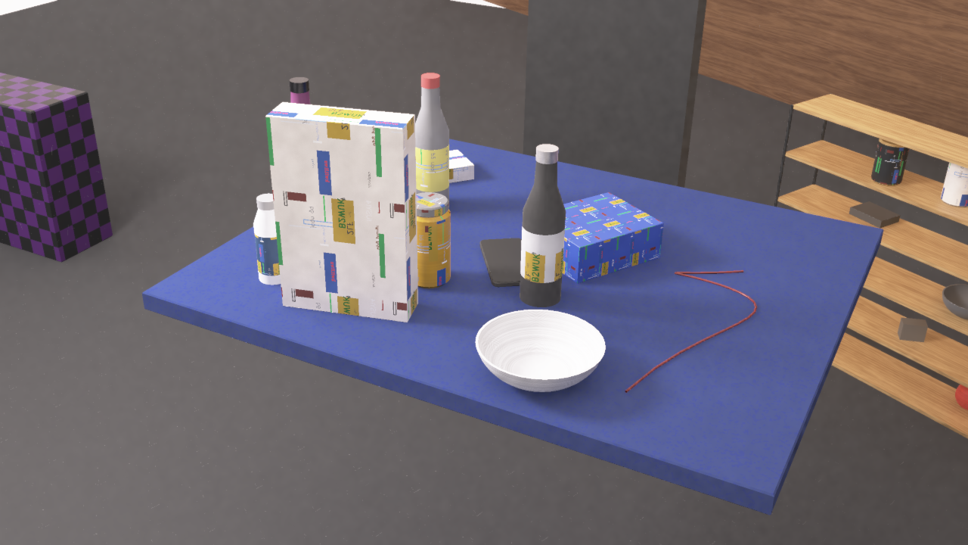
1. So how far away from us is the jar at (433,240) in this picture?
~1.46 m
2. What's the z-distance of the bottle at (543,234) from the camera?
~1.40 m
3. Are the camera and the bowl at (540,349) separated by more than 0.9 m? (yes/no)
yes
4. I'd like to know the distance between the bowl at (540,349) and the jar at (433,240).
~0.23 m
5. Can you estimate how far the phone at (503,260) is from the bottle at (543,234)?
~0.17 m
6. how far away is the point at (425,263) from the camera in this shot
~1.47 m
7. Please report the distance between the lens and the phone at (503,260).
~1.56 m
